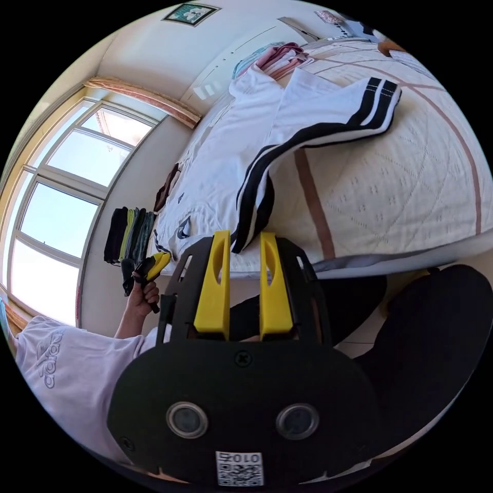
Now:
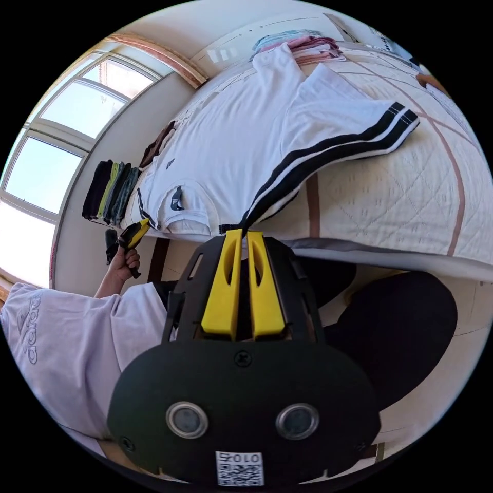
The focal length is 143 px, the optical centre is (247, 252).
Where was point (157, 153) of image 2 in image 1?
[167, 195]
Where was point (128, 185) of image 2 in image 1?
[146, 229]
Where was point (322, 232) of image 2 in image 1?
[337, 251]
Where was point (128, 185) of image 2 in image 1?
[145, 229]
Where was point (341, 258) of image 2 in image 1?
[365, 273]
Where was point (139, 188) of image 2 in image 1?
[156, 229]
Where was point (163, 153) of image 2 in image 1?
[173, 192]
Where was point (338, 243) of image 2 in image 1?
[358, 259]
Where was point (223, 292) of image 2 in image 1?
moved
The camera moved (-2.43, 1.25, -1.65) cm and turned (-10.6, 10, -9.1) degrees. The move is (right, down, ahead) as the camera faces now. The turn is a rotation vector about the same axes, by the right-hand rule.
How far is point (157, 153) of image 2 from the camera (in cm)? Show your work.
In image 1: (167, 195)
Lens distortion: too large to triangulate
Depth by eye ≈ 64.4 cm
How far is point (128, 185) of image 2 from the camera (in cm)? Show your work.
In image 1: (145, 229)
Lens distortion: too large to triangulate
Depth by eye ≈ 81.4 cm
